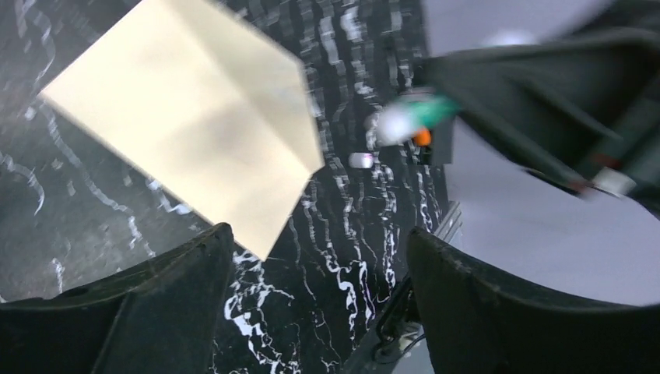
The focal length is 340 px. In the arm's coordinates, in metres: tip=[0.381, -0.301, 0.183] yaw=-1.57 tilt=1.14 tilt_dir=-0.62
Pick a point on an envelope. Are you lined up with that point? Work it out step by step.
Envelope: at (182, 89)
Spot straight below the gripper: (152, 207)
Offset right in the image ≈ 0.022 m
Offset up in the image ≈ 0.090 m
Image right, in the arm's axes = (cos(yaw), sin(yaw)) = (cos(-1.57), sin(-1.57)) = (0.001, -1.000)
Image up, in the arm's axes = (-sin(yaw), cos(yaw)) = (1.000, 0.001)
Move = offset right · image right + offset up · image up = 0.022 · (0.001, -1.000) + 0.090 · (1.000, 0.001) = (0.090, -0.022) m
New position = tip + move = (0.381, -0.301) + (0.090, -0.022) = (0.471, -0.323) m
Distance to move = √(0.090² + (-0.022)²) = 0.093 m
Lined up (within 0.02 m)? 0.093 ≥ 0.02, so no
